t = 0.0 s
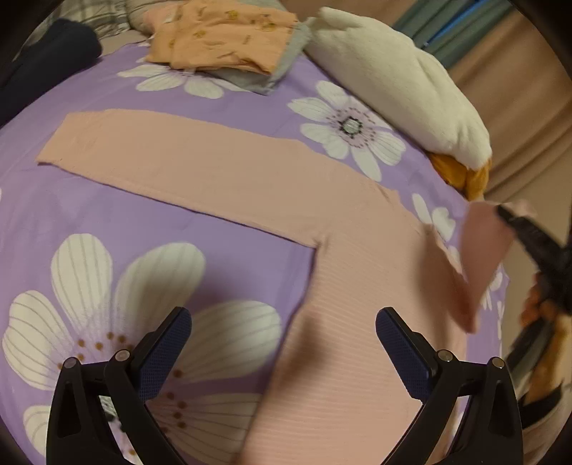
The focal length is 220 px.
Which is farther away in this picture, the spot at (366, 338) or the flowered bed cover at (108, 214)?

the spot at (366, 338)

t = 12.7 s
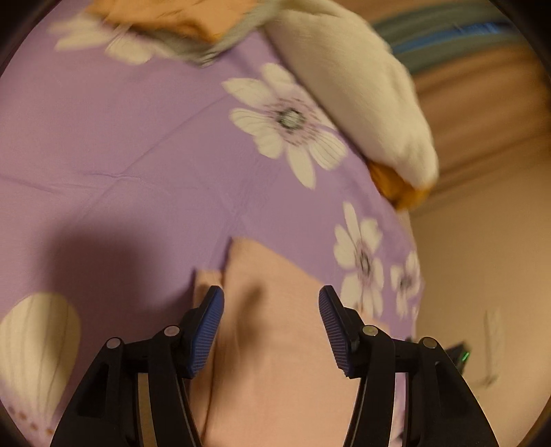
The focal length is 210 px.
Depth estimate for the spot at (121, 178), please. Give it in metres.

0.09 m

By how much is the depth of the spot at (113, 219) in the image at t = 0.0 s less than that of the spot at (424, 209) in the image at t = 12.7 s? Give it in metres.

1.07 m

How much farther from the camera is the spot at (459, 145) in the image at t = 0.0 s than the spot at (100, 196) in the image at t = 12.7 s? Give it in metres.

0.22 m

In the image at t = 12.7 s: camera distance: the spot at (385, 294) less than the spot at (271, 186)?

no

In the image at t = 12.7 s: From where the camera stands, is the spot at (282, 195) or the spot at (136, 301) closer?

the spot at (136, 301)

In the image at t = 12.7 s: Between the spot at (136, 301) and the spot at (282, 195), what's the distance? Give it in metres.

0.15 m

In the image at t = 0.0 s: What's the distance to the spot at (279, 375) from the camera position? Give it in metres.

0.13 m

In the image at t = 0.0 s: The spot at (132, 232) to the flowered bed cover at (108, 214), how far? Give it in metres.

0.03 m

